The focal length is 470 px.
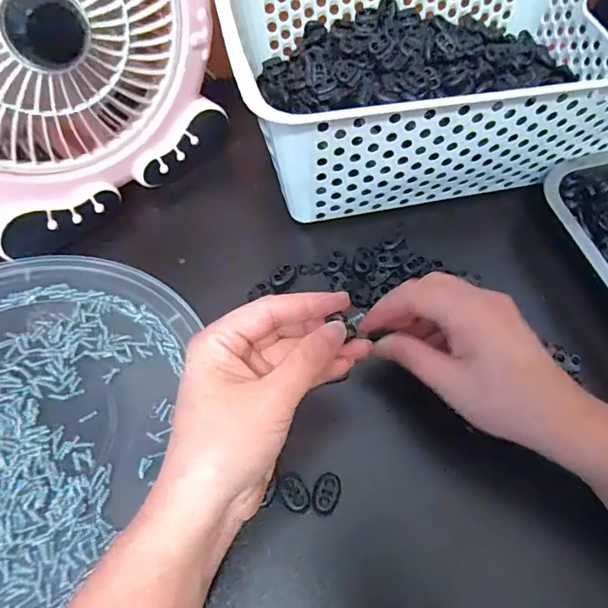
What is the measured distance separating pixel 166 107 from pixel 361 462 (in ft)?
1.024

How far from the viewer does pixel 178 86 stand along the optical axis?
0.382m

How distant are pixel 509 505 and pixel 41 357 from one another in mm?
329

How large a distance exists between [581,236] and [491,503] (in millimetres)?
197

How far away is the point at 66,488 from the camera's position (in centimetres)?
28.1

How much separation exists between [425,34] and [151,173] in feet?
0.876

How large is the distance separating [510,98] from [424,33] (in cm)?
16.2

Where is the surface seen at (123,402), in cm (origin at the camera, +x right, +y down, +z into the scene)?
(-11.2, 6.2, 30.8)

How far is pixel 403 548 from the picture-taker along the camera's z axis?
12.66 inches

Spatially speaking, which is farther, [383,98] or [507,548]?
[383,98]

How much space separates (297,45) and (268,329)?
328 mm

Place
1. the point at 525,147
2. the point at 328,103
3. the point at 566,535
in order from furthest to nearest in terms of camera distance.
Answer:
1. the point at 328,103
2. the point at 525,147
3. the point at 566,535

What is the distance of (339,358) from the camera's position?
0.825 feet

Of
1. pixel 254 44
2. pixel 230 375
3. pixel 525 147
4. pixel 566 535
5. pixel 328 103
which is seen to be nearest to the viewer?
pixel 230 375

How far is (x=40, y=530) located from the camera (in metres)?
0.271

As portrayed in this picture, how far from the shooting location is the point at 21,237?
0.347 metres

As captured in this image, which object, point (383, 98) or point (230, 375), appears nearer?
point (230, 375)

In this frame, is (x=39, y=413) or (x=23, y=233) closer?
(x=39, y=413)

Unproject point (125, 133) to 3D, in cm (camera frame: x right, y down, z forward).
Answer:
(-13.6, -13.1, 37.7)

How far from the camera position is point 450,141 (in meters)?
0.316

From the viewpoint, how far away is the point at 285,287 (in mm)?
349

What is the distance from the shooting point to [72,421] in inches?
11.87

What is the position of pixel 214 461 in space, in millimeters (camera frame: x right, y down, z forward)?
(-38, 67, 206)
